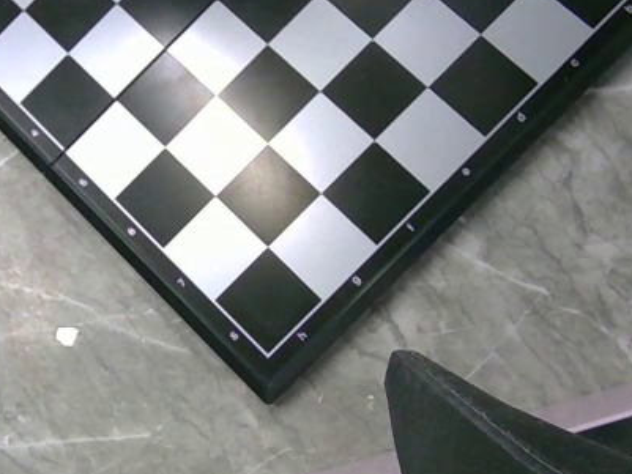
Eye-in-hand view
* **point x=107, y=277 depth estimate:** 30 cm
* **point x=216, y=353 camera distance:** 28 cm
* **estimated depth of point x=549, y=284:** 30 cm
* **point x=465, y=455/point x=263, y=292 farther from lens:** point x=263, y=292
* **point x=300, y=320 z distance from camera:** 28 cm
